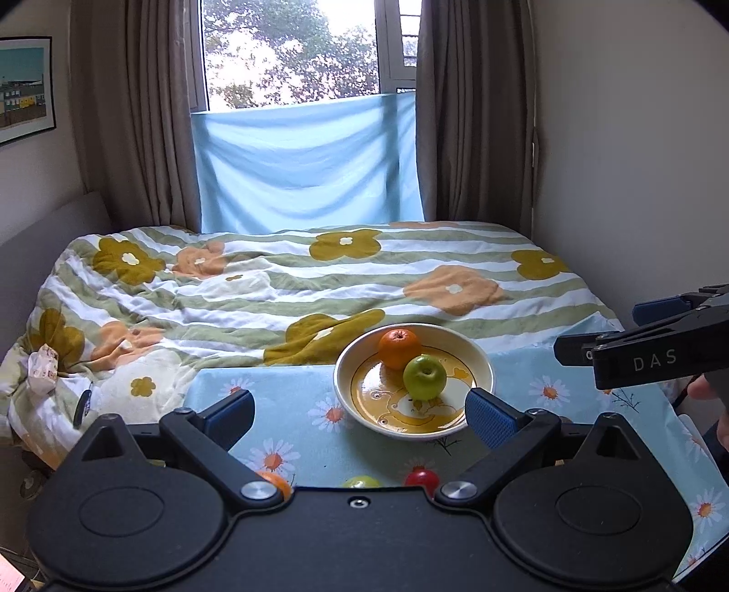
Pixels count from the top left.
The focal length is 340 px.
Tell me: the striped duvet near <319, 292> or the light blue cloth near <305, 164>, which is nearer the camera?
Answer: striped duvet
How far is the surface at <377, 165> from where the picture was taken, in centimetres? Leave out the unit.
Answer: 154.6
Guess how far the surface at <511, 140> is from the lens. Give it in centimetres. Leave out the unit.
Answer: 129.8
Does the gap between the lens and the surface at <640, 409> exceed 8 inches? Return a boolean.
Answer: true
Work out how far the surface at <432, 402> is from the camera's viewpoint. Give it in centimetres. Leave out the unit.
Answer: 40.0
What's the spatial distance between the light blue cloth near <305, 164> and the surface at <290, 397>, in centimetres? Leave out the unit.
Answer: 138.0
